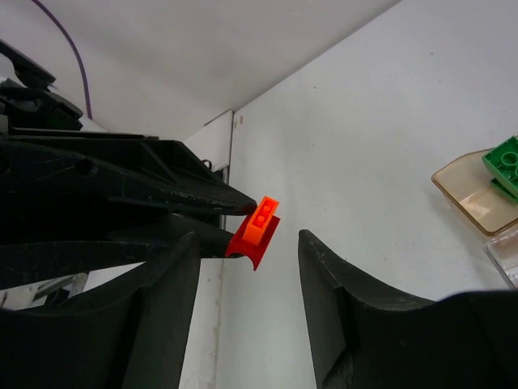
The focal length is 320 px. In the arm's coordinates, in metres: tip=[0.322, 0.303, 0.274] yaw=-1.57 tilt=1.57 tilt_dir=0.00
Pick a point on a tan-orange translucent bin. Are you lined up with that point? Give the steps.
Tan-orange translucent bin: at (463, 181)
Where the gripper would land, going straight down: (249, 238)
Gap right in the picture ≈ 0.107 m
Gap up in the picture ≈ 0.134 m
Picture right, in the arm's axes = (cos(yaw), sin(yaw)) = (cos(-1.57), sin(-1.57)) = (0.001, -1.000)
Picture up, in the arm's axes = (-sin(yaw), cos(yaw)) = (1.000, 0.001)
Move = gap right × picture right + gap up × picture up = 0.107 × (0.001, -1.000) + 0.134 × (1.000, 0.001) = (0.134, -0.107) m
New position = tip + move = (0.322, 0.303) + (0.134, -0.107) = (0.456, 0.196) m
Distance to move = √(0.134² + (-0.107)²) = 0.171 m
Lined up (within 0.02 m)? 0.171 ≥ 0.02, so no
